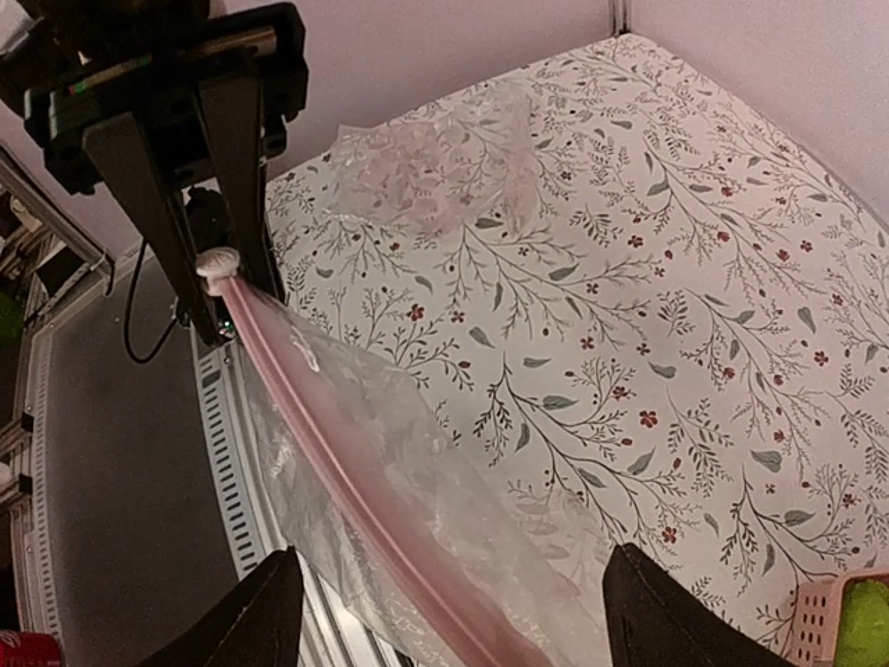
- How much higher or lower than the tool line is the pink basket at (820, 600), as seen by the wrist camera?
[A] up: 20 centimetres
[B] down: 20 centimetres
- [B]
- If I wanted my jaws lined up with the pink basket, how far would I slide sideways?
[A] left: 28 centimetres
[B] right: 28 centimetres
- [B]
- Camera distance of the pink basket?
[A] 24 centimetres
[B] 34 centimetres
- [A]
